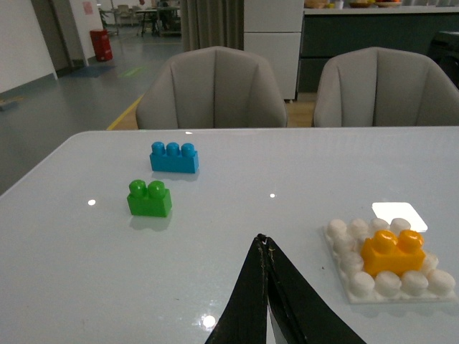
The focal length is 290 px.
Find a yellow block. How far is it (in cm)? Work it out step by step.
Pixel: (386, 252)
Edges: (391, 232), (394, 272)
Apparent size = √((394 - 391)² + (272 - 232)²) = 40 px
Physical size ≈ 5.0 cm
Depth = focal length × physical size / apparent size = 290 × 5.0 / 40 = 36.2 cm
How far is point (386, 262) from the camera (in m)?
0.343
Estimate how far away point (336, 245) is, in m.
0.398
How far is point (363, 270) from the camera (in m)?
0.361
